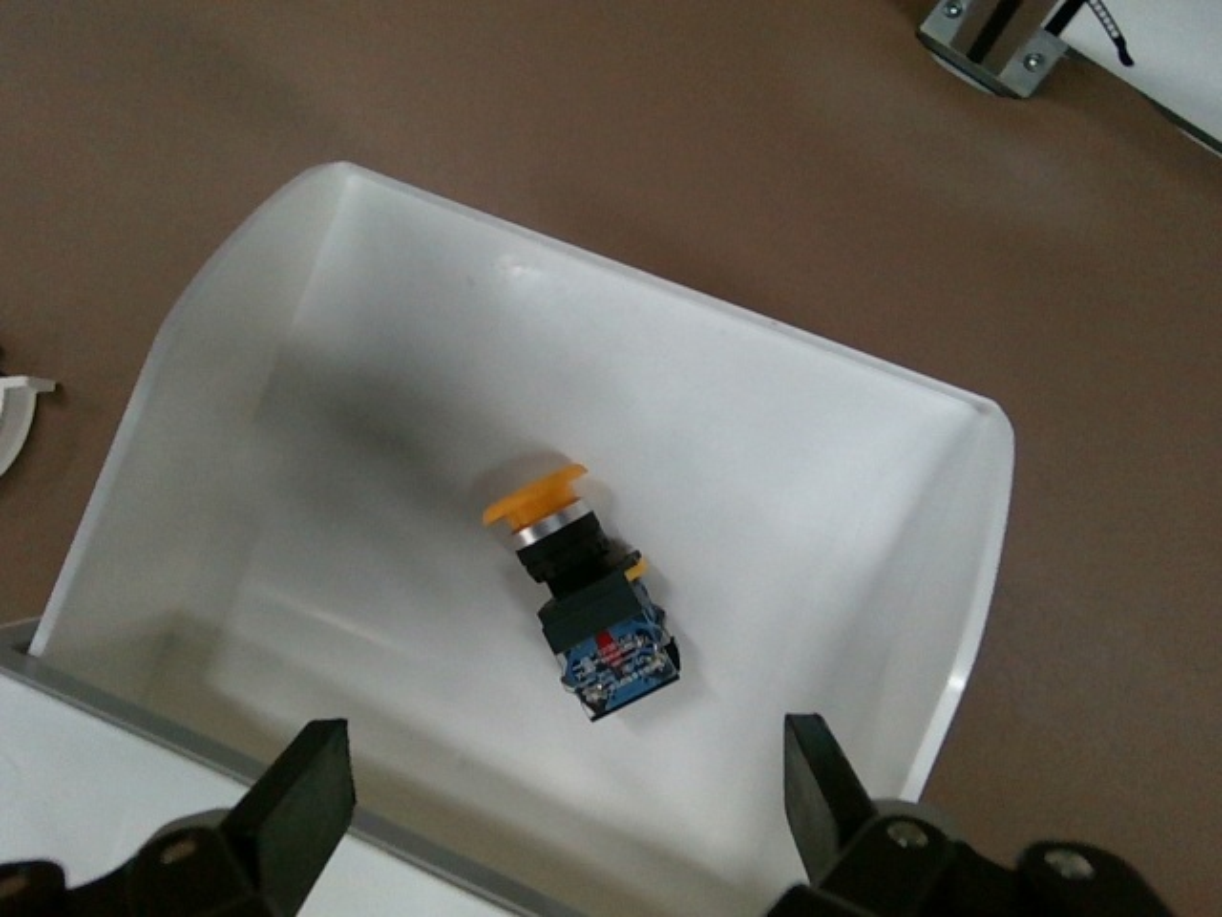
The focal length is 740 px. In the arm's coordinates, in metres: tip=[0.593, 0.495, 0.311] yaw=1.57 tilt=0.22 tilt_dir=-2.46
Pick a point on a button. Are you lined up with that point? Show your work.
Button: at (573, 581)
Where the gripper would land: (610, 660)
Offset right in the image ≈ -0.012 m
Offset up in the image ≈ 0.025 m
Image right, in the arm's axes = (cos(yaw), sin(yaw)) = (cos(1.57), sin(1.57)) = (0.001, 1.000)
Image up, in the arm's axes = (-sin(yaw), cos(yaw)) = (-1.000, 0.001)
Move = offset right × image right + offset up × image up = -0.012 × (0.001, 1.000) + 0.025 × (-1.000, 0.001) = (-0.025, -0.012) m
Target = tip + move = (0.593, 0.495) + (-0.025, -0.012) = (0.568, 0.483) m
Distance to move = √((-0.025)² + (-0.012)²) = 0.028 m
Lined up (within 0.02 m)? 0.028 ≥ 0.02, so no
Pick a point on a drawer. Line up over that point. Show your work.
Drawer: at (955, 574)
Where the gripper would land: (610, 660)
Offset right in the image ≈ 0.105 m
Offset up in the image ≈ 0.027 m
Image right, in the arm's axes = (cos(yaw), sin(yaw)) = (cos(1.57), sin(1.57)) = (0.001, 1.000)
Image up, in the arm's axes = (-sin(yaw), cos(yaw)) = (-1.000, 0.001)
Move = offset right × image right + offset up × image up = 0.105 × (0.001, 1.000) + 0.027 × (-1.000, 0.001) = (-0.027, 0.105) m
Target = tip + move = (0.593, 0.495) + (-0.027, 0.105) = (0.566, 0.600) m
Distance to move = √((-0.027)² + 0.105²) = 0.108 m
Lined up to begin with (within 0.02 m)? 0.108 ≥ 0.02, so no
